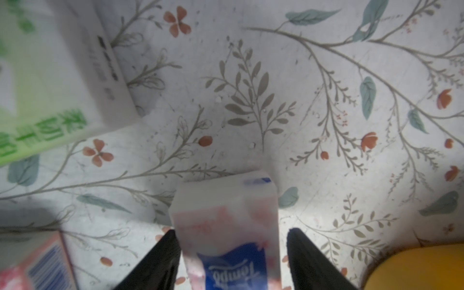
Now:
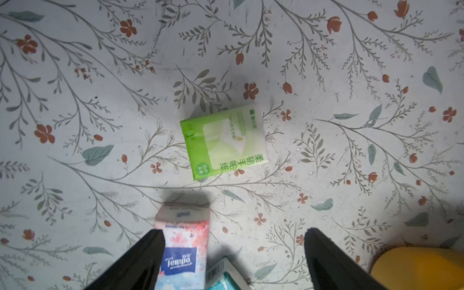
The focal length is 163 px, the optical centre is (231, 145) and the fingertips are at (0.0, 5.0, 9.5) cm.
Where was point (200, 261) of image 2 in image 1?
out of view
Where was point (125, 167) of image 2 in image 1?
out of view
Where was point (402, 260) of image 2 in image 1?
[413, 267]
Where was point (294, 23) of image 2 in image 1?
out of view
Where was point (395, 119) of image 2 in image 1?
[417, 19]
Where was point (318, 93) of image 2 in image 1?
out of view
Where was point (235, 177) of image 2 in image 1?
[98, 168]
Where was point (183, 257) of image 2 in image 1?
out of view
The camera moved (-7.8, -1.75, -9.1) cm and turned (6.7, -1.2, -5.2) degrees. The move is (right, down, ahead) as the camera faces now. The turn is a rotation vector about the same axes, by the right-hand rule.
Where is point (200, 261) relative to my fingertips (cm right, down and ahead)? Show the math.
In image 1: out of view, so can't triangulate
Depth by eye ≈ 16.1 cm
Right of the camera ≈ -3.0 cm
Down from the camera ≈ 10.8 cm
From the fingertips = (right, down, depth) − fingertips = (-3.0, 10.8, 16.1) − (0.0, 5.0, 9.5) = (-3.0, 5.8, 6.6) cm
Between the fingers? no
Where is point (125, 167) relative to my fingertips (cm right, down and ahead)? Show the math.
In image 1: out of view, so can't triangulate
Depth by eye ≈ 17.1 cm
Right of the camera = (x − centre x) × depth ÷ focal length = (125 − 231) × 17.1 ÷ 163 = -11.1 cm
Down from the camera = (y − centre y) × depth ÷ focal length = (167 − 145) × 17.1 ÷ 163 = 2.3 cm
From the fingertips = (right, down, depth) − fingertips = (-11.1, 2.3, 17.1) − (0.0, 5.0, 9.5) = (-11.1, -2.7, 7.6) cm
Between the fingers? no
